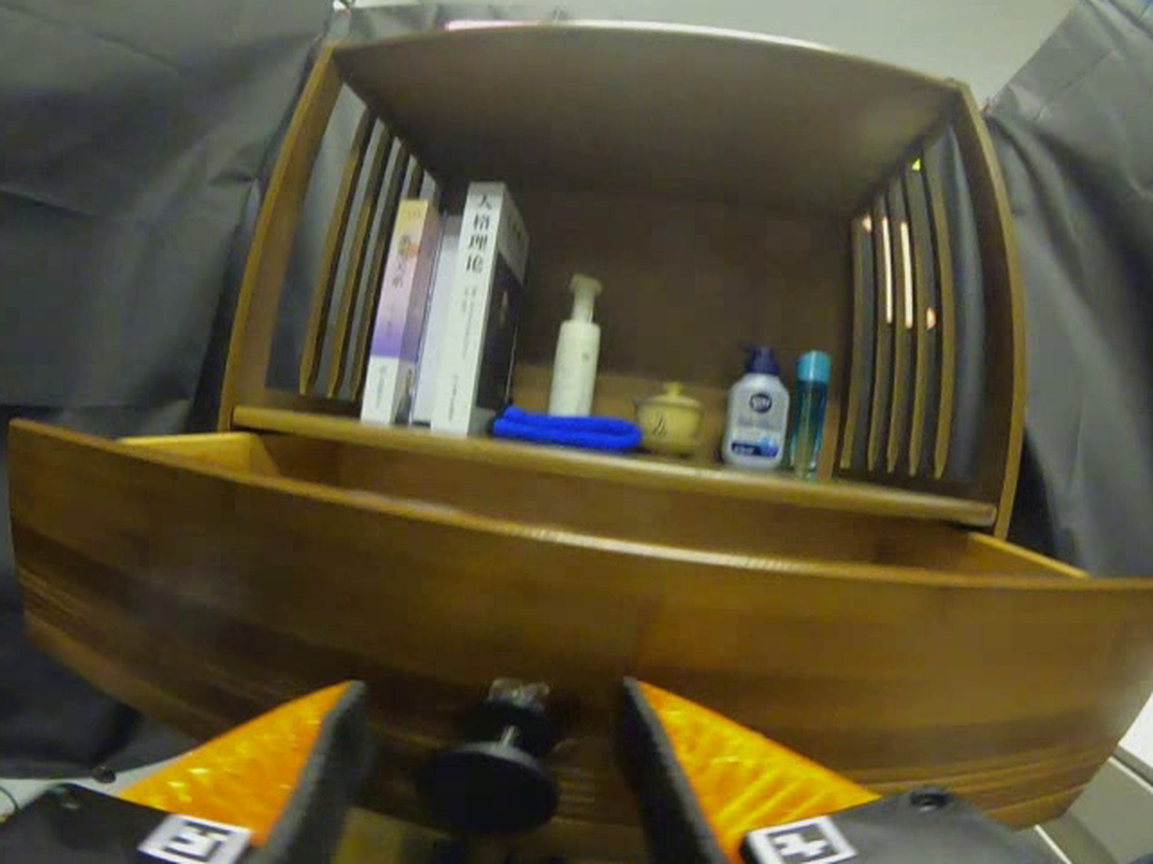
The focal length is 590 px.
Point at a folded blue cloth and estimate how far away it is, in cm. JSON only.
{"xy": [566, 430], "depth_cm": 53.0}
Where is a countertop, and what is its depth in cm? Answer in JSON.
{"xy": [889, 494], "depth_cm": 32.1}
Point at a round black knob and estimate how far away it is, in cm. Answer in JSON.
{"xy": [494, 775], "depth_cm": 11.5}
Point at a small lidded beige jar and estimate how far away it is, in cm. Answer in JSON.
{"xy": [668, 419], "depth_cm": 57.6}
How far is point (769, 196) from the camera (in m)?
0.593
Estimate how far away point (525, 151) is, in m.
0.593
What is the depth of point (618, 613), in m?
0.137
